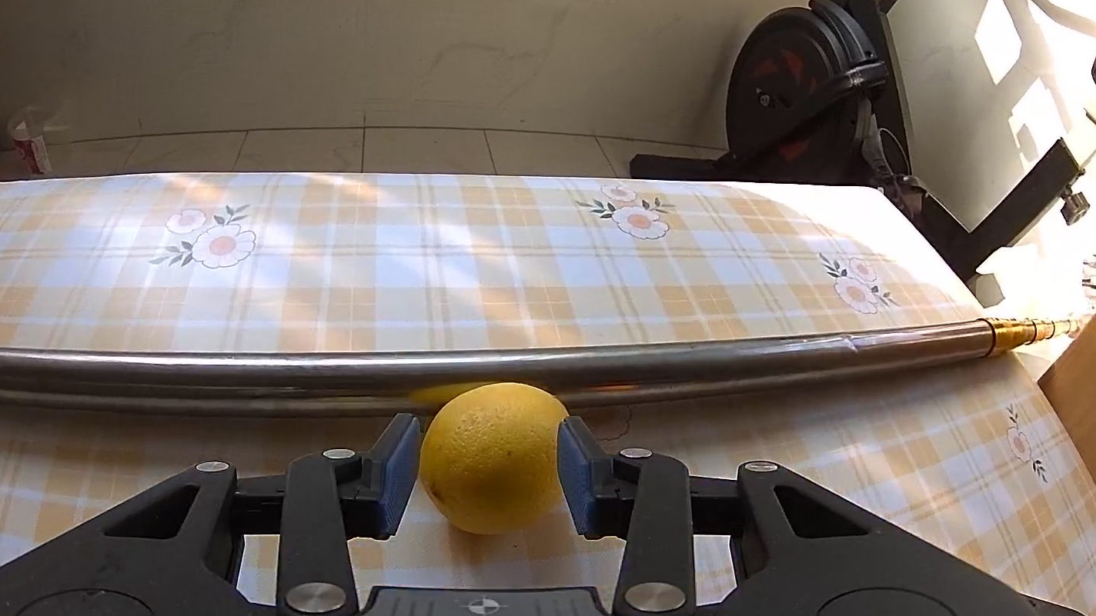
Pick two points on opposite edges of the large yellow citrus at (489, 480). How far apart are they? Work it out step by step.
Actual size ≈ 5.5 cm
Endpoints: (485, 533), (498, 383)
Apparent size = √((498 − 485)² + (533 − 383)²) = 151 px
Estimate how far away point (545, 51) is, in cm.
129.8
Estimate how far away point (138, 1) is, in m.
1.025
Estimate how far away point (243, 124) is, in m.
1.299
